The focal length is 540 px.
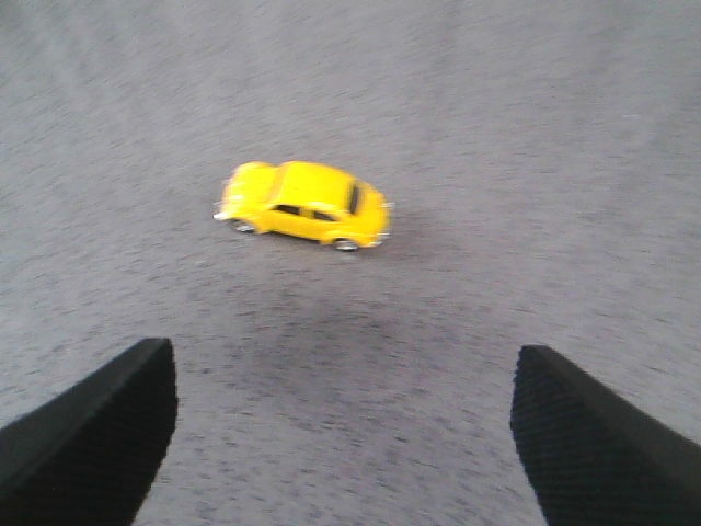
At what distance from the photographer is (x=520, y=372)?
0.115m

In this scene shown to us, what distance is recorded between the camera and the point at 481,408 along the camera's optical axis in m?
0.304

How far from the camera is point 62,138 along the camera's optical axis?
0.397 m

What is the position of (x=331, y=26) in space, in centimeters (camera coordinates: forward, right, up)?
(47.6, -1.4, 19.6)

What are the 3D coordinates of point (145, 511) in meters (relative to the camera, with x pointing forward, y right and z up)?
(0.273, -0.101, -0.131)

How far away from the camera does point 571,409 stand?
94 millimetres

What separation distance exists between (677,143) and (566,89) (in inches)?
3.62

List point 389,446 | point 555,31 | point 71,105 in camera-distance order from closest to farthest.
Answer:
1. point 389,446
2. point 71,105
3. point 555,31

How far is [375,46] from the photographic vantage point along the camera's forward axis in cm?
46.3

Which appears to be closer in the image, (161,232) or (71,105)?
(161,232)

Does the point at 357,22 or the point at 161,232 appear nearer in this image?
the point at 161,232

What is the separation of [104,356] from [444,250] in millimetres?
219

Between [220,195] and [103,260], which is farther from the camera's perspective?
[220,195]

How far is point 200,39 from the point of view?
0.462 meters

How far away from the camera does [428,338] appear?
1.069 feet

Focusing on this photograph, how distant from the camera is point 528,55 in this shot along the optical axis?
18.19 inches

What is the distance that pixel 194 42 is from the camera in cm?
46.1

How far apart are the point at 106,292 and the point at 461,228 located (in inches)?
9.17

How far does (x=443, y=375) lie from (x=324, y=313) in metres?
0.079

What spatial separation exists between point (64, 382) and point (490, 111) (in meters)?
0.349

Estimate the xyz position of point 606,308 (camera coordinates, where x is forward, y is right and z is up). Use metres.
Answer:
(0.340, 0.162, -0.036)

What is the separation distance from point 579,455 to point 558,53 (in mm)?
448

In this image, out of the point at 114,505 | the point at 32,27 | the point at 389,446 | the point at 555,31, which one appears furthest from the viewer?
the point at 555,31
